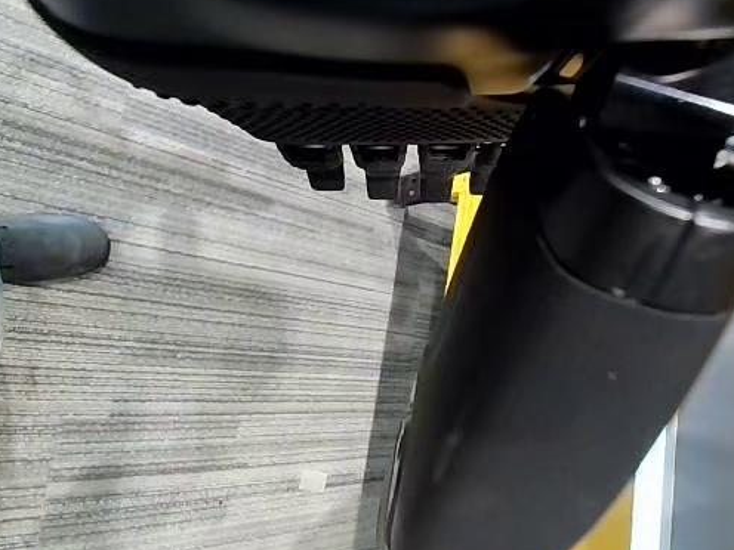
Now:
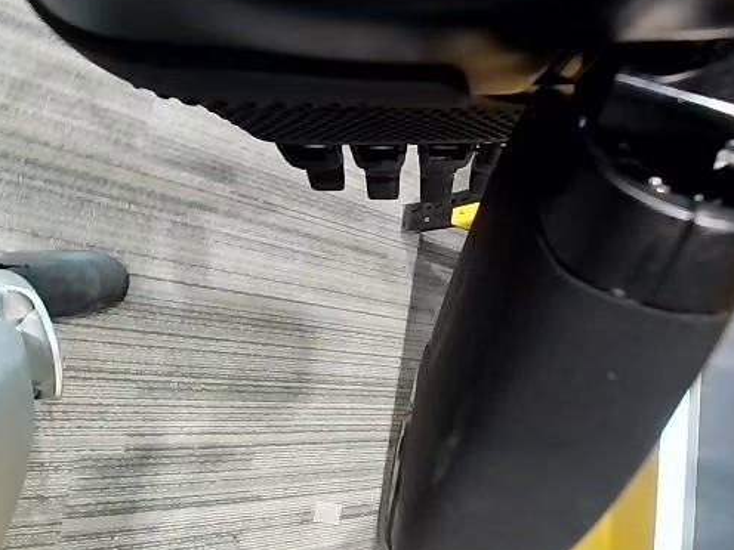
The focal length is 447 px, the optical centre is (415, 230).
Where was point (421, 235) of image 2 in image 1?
[406, 210]
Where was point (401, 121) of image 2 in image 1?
on the gripper
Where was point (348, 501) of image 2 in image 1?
[334, 470]
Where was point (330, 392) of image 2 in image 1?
[316, 363]
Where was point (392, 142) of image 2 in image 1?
on the gripper
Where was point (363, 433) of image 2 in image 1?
[348, 404]
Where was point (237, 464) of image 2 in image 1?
[223, 432]
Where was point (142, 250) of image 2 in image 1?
[124, 216]
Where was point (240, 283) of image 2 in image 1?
[224, 252]
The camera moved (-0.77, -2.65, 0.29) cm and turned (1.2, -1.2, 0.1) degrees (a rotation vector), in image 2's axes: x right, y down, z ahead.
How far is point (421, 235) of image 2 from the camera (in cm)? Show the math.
Match in image 1: (406, 210)
Lens distortion: small
With the camera's turn undone = (406, 210) rotated by (-1.2, 1.2, -0.1) degrees = (415, 219)
Parallax in y = 219 − 235 = -16 px
Pixels from centre = 219 − 230 = -11 px
Depth = (focal length × move down − pixels from centre × move ahead) / parallax = (447 × (-2.65) − (-11) × 0.29) / (-16) = (-1184.55 − (-3.19)) / (-16) = -1181.36 / (-16) = 73.8 cm
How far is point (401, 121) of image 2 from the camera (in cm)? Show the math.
Match in image 1: it moves with the camera, so can't triangulate
Estimated depth ≈ 9.0 cm
